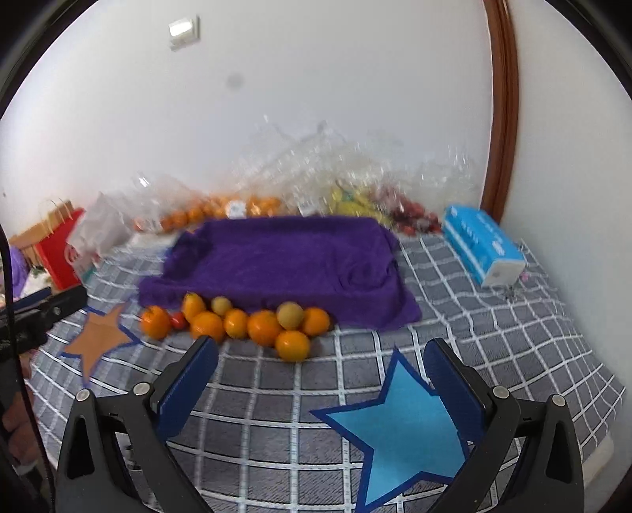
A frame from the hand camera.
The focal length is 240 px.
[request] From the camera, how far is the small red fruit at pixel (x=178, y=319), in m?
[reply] 0.267 m
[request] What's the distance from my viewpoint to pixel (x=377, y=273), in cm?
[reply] 31.1 cm
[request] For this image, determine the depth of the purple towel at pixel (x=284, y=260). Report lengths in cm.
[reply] 38.4 cm
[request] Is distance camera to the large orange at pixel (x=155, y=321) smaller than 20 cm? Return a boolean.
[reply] False
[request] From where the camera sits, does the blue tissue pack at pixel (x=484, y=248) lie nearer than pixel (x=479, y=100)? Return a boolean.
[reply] True
